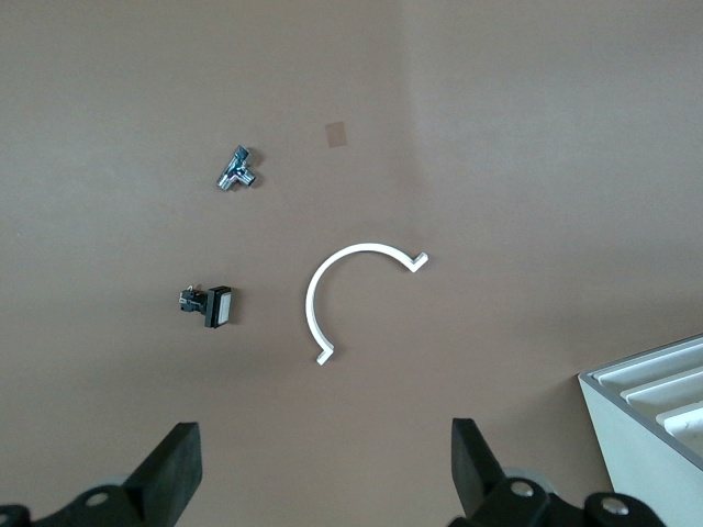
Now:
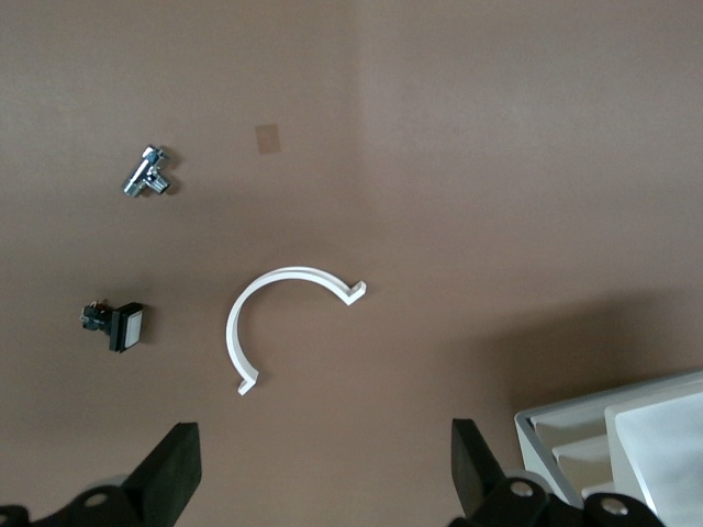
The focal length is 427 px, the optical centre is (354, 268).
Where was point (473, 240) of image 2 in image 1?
[520, 208]
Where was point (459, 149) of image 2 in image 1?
[500, 129]
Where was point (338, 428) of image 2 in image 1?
[410, 396]
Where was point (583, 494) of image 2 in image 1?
[656, 420]
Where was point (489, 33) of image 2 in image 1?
[516, 31]
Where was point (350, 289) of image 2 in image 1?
[414, 260]
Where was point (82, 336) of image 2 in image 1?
[181, 317]
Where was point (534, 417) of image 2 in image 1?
[596, 374]
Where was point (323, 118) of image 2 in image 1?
[382, 112]
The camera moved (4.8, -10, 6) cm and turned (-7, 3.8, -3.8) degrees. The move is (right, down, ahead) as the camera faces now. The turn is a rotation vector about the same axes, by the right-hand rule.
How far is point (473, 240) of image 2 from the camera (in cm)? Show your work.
Match in image 1: (520, 208)
Lens distortion: small
With the camera's turn undone = (520, 208) rotated by (7, -3.8, 3.8) degrees = (497, 166)
Shift in y = 166 - 240 = -74 px
Pixels from centre = 166 - 268 = -102 px
Depth = (focal length * move down - pixels from centre * move ahead) / shift = (427 * (-10) - (-102) * 6) / (-74) = (-4270 - (-612)) / (-74) = -3658 / (-74) = 49.4 cm
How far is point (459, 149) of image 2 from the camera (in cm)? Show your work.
Match in image 1: (500, 129)
Lens distortion: small
With the camera's turn undone = (500, 129) rotated by (7, -3.8, 3.8) degrees = (486, 82)
Shift in y = 82 - 149 = -67 px
Pixels from centre = 82 - 268 = -186 px
Depth = (focal length * move down - pixels from centre * move ahead) / shift = (427 * (-10) - (-186) * 6) / (-67) = (-4270 - (-1116)) / (-67) = -3154 / (-67) = 47.1 cm
